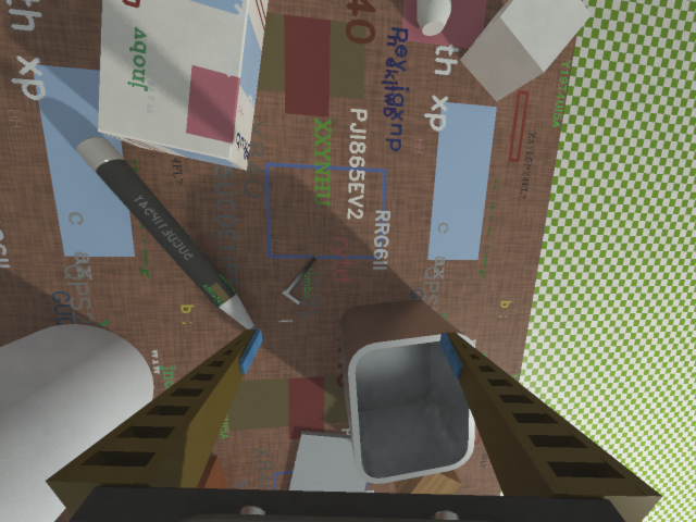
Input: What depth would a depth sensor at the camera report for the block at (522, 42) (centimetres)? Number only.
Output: 13.5
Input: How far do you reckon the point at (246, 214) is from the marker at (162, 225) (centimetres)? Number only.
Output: 4.7
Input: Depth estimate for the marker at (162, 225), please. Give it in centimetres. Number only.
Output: 15.0
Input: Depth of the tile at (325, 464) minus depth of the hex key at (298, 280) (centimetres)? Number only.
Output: 3.1
